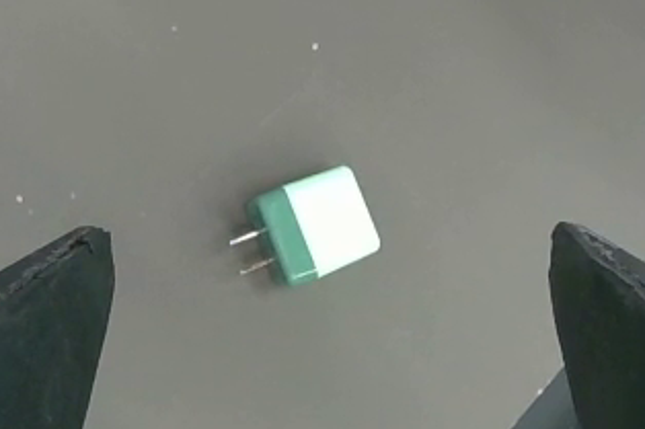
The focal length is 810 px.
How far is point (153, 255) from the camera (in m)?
0.342
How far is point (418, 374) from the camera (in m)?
0.364
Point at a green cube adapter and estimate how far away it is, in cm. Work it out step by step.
Pixel: (315, 228)
Edges: (263, 247), (366, 206)
Size in pixels = √((366 - 263)² + (247 - 206)²) = 111 px
Real size ≈ 4.7 cm
Distance from the camera = focal length · real size / size in pixels = 810 · 4.7 / 111 = 34.3 cm
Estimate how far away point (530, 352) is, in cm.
38.1
